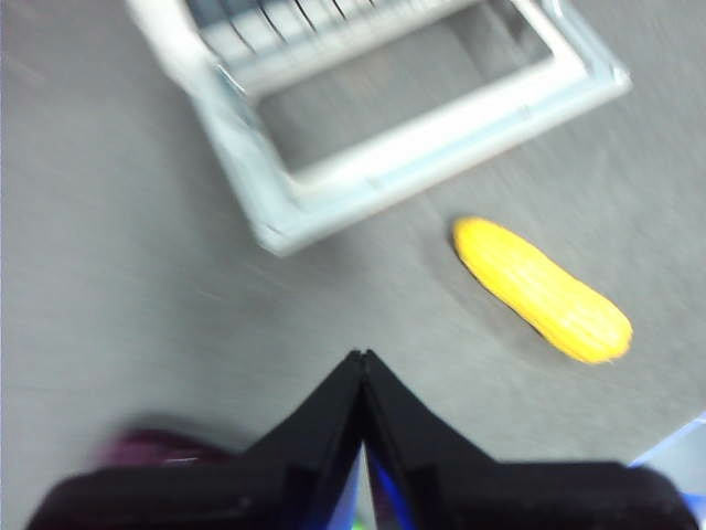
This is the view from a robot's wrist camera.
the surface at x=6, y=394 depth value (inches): 13
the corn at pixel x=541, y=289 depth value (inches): 13
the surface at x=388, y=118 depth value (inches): 16
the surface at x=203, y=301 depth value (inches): 14
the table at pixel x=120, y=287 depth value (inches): 14
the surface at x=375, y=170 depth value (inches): 13
